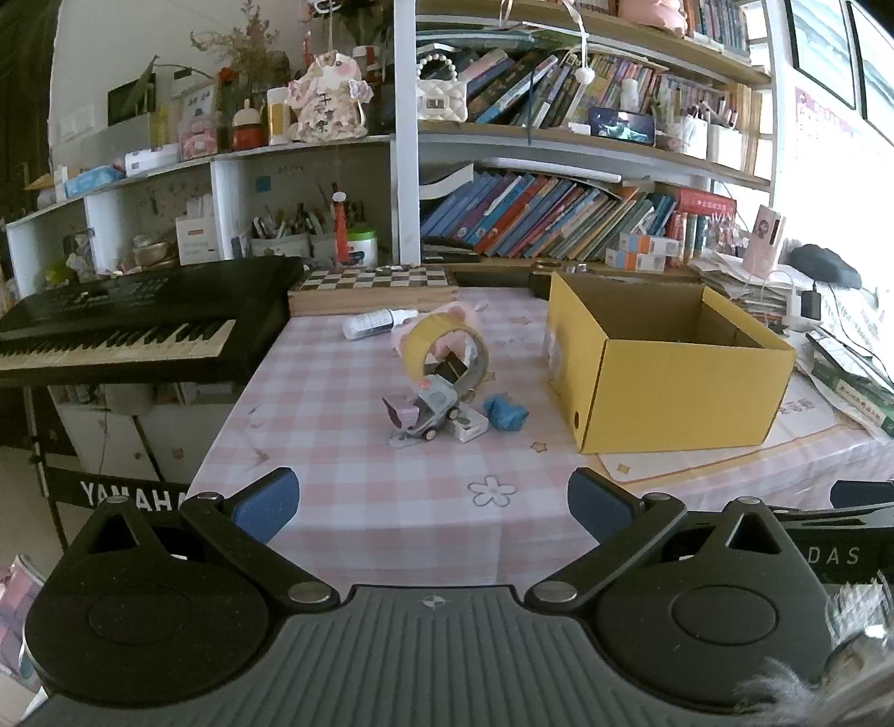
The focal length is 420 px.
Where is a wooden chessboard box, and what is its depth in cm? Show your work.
Pixel: (392, 286)
Edge pixels: (289, 293), (457, 286)
Size in the image = √((457 - 289)² + (293 - 286)²) = 168 px
Actual size ≈ 28.0 cm
Depth = focal length · actual size / size in the image = 420 · 28.0 / 168 = 70.0 cm
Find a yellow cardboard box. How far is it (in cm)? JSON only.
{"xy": [653, 367], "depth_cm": 32.5}
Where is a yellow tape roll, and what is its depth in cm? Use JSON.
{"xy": [433, 326], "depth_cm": 41.8}
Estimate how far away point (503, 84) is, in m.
0.689
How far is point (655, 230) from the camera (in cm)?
86.1
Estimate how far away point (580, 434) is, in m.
0.369
